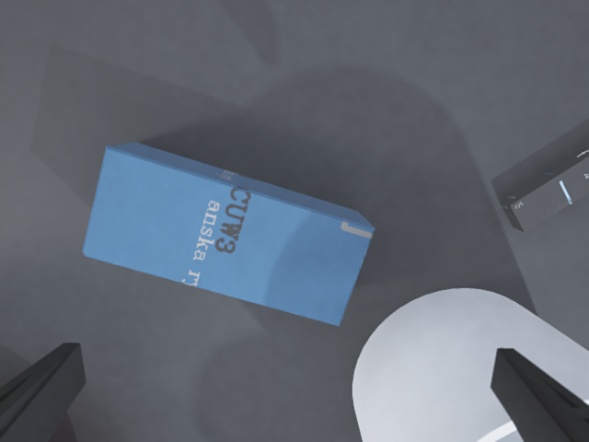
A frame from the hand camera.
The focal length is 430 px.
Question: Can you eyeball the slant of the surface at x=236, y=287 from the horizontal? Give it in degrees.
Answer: 0°

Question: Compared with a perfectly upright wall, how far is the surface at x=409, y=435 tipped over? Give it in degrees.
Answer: 0°

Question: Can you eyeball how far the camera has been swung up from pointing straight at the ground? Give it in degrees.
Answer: 13°

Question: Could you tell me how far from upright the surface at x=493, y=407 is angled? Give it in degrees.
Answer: 0°

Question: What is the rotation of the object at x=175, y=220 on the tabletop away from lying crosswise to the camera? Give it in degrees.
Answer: 18°

